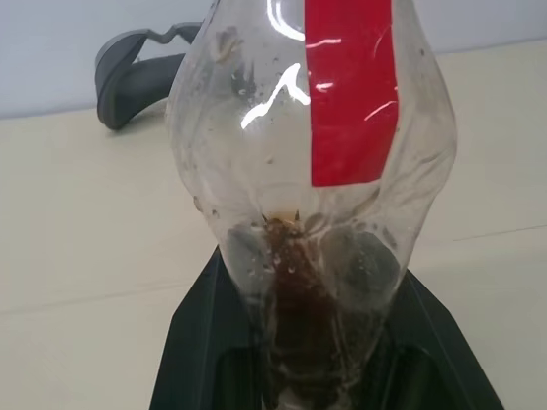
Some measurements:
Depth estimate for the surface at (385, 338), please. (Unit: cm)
Close to 6.6 cm.

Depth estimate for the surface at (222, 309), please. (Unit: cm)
Close to 6.6 cm.

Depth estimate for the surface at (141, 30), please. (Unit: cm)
Close to 49.6 cm.

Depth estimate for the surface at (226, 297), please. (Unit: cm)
Close to 6.8 cm.

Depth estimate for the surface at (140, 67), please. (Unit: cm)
Close to 41.4 cm.

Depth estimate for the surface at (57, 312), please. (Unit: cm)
Close to 22.4 cm.

